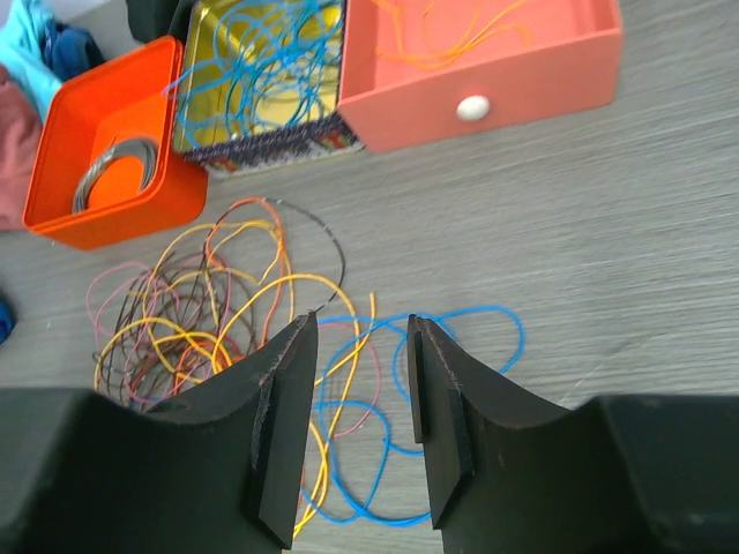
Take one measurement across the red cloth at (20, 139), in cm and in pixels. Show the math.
Actual size ≈ 15.4 cm
Endpoints: (20, 90), (20, 227)
Size in pixels = 227 − 90 = 137 px
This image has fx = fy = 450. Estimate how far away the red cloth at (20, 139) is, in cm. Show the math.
Distance = focal length × actual size / size in pixels = 450 × 15.4 / 137 = 50.6 cm
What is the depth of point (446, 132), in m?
0.346
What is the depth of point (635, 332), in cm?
26.5
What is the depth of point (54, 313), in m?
0.478
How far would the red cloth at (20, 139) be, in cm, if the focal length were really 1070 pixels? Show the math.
Distance = focal length × actual size / size in pixels = 1070 × 15.4 / 137 = 120.3 cm
